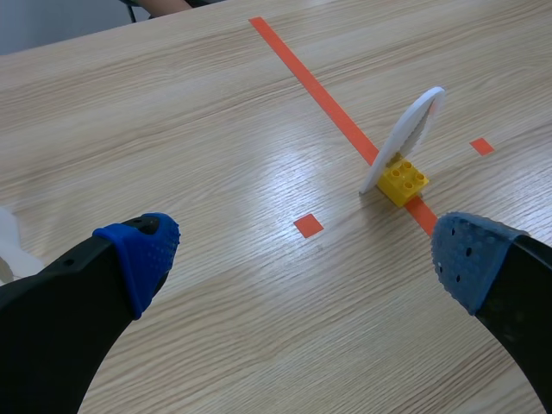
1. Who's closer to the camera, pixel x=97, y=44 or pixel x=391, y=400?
Pixel x=391, y=400.
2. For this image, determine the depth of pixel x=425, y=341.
10.1 inches.
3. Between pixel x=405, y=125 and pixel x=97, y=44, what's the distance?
16.0 inches.
